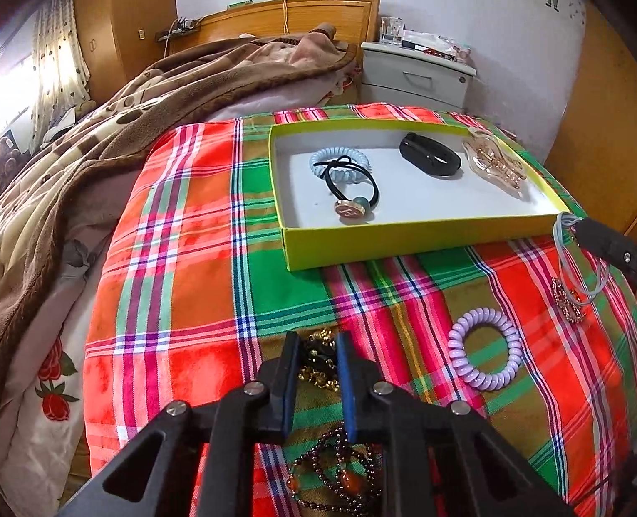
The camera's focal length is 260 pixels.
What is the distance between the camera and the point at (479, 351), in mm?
Looks like 120 mm.
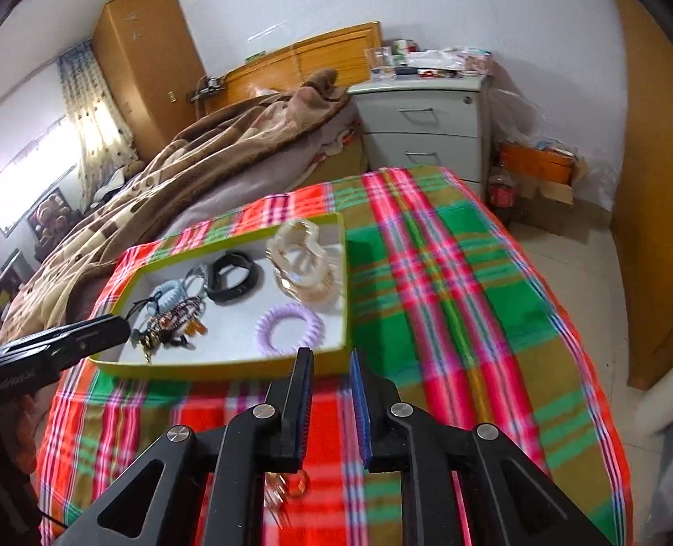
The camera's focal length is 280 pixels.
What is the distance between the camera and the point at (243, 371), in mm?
Looks like 175 mm.
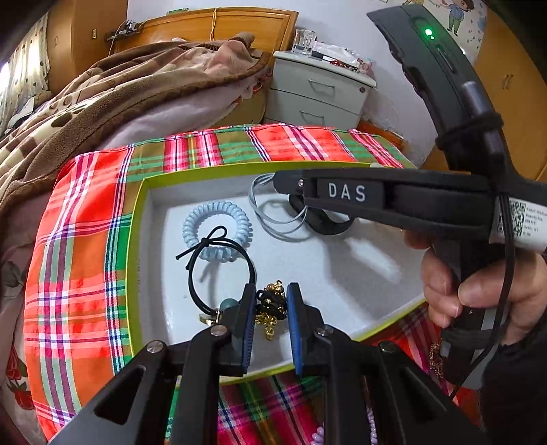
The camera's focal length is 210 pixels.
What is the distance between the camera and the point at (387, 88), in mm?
Looks like 851 mm.
